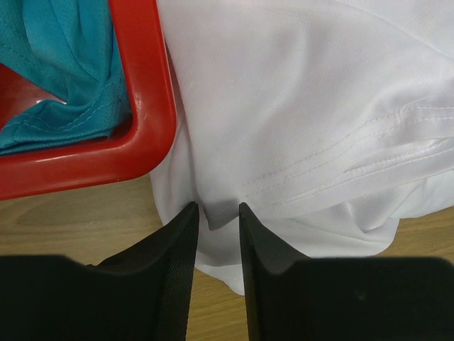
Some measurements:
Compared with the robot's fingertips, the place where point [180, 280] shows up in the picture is lower.
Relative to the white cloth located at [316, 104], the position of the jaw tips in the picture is lower.
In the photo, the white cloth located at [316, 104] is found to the right of the gripper.
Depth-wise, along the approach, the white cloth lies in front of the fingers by 0.040 m.
